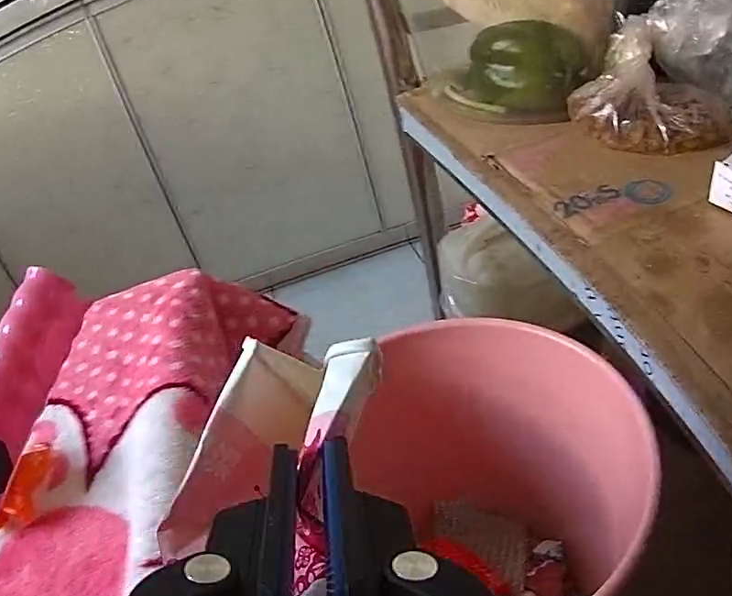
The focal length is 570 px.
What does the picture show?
A gripper is holding a crumpled pink and white paper item at the edge of a pink bin, beside pink patterned fabric and a shelf.
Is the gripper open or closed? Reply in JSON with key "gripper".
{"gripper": "closed"}
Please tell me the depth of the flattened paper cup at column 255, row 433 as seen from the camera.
13.3 cm
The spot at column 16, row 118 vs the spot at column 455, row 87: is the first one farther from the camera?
yep
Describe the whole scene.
A black gripper holds a crumpled pink and white paper item near a pink bin with some trash inside. To the left is pink and white fabric with polka dots, and to the right is a shelf lined with cardboard, holding a green rounded object and a clear plastic bag. Pale panels and a light floor are in the background.
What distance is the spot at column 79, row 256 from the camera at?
105.6 cm
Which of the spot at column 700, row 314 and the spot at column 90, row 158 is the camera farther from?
the spot at column 90, row 158
